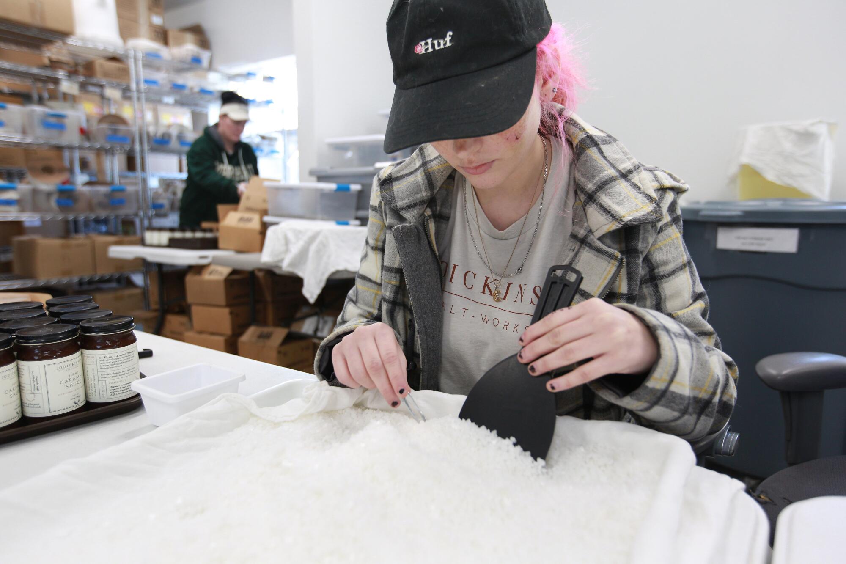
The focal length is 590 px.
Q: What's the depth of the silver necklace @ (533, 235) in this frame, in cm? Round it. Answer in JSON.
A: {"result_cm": 85}
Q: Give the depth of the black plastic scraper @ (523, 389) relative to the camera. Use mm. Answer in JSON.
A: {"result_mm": 615}
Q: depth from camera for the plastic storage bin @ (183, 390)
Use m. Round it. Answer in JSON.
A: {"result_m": 0.74}
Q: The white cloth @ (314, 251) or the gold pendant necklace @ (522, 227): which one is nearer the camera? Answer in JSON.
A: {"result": "gold pendant necklace"}
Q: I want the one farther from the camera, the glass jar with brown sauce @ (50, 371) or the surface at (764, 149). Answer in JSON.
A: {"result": "surface at (764, 149)"}
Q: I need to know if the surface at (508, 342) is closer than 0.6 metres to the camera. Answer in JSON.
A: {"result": false}
